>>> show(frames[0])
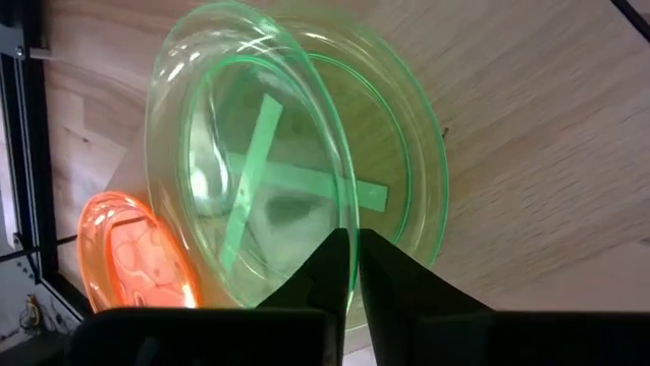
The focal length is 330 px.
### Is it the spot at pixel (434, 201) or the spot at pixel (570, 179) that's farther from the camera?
the spot at pixel (434, 201)

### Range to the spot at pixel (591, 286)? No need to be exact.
about 6 in

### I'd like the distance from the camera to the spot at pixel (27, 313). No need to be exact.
about 120 in

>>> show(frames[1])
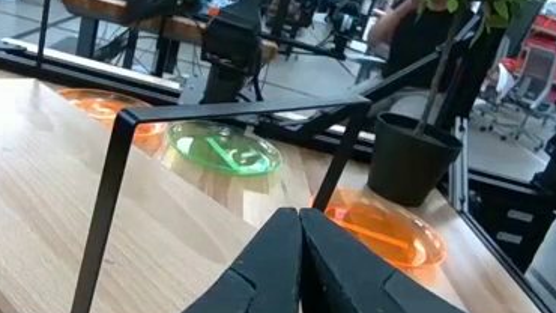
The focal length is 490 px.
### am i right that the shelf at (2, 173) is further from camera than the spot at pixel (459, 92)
nope

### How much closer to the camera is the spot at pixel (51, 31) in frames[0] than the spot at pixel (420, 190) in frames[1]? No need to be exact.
12 in

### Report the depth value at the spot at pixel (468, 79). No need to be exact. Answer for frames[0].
about 7 in

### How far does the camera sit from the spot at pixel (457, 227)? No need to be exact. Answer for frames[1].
about 26 in

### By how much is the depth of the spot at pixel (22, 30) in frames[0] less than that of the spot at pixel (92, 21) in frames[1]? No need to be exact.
53 in

